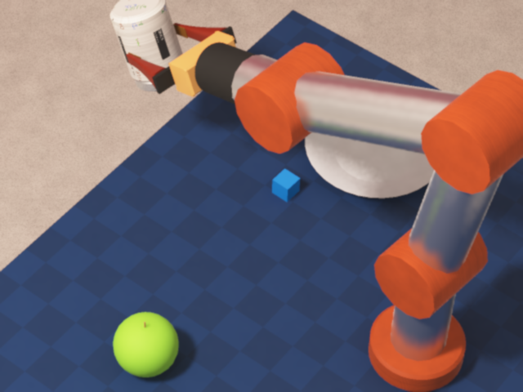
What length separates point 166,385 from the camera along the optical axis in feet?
6.63

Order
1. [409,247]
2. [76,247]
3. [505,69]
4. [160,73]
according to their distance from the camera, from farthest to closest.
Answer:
[505,69], [76,247], [160,73], [409,247]

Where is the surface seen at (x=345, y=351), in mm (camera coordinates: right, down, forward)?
(107, 199, 2062)

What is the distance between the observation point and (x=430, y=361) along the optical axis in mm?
2013

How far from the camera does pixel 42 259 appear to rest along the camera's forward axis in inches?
84.46

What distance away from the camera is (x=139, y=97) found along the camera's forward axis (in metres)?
3.52

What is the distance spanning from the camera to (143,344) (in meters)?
1.98

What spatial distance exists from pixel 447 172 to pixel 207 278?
52.3 centimetres

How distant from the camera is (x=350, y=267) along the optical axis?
7.052 feet

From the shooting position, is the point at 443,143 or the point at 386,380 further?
the point at 386,380

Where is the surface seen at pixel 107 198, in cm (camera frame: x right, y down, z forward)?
(-21.2, 0.3, 221.7)

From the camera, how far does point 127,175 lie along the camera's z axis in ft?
7.36

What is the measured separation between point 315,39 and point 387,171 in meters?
0.28

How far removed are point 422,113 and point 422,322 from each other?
33.5 centimetres

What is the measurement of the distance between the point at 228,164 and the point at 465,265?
48.6 centimetres

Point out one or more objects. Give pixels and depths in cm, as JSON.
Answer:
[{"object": "jar", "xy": [145, 35], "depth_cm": 205.5}]

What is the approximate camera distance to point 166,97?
3525 millimetres

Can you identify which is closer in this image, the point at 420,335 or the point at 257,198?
the point at 420,335
